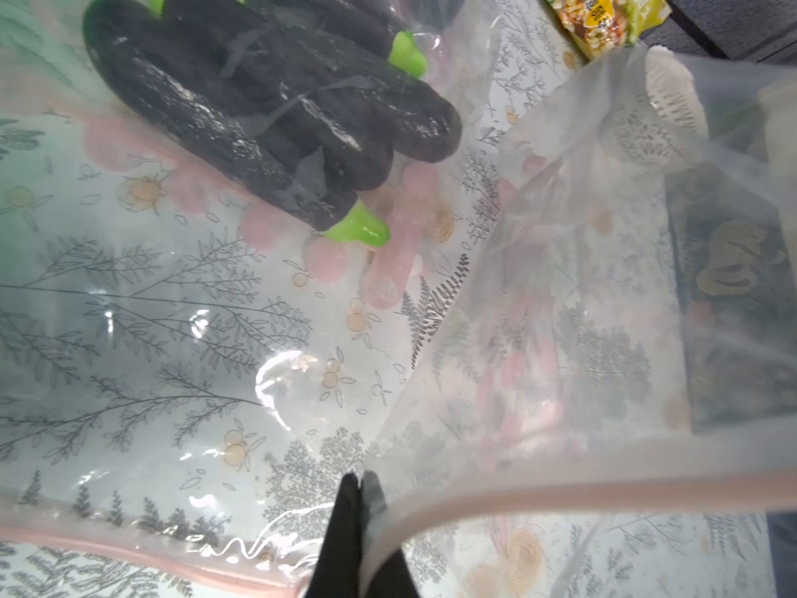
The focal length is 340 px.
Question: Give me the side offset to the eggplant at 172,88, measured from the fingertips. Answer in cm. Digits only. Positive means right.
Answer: -8.1

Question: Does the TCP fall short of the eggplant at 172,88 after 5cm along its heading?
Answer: Yes.

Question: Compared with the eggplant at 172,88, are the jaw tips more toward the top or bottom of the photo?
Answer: Bottom.

